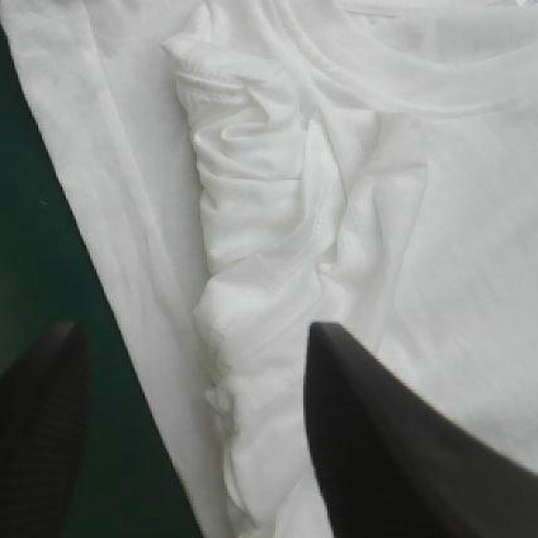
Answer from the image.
1. Robot, how far forward along the gripper's pointing direction is the bunched ridge near column 258, row 221 from your fingertips in m? Round it.
0.14 m
2. Robot, how far forward along the gripper's pointing direction is the collar near column 404, row 81 from your fingertips in m? Round it.
0.16 m
3. Which direction, left or right, aligns the end effector with the collar near column 404, row 81?
right
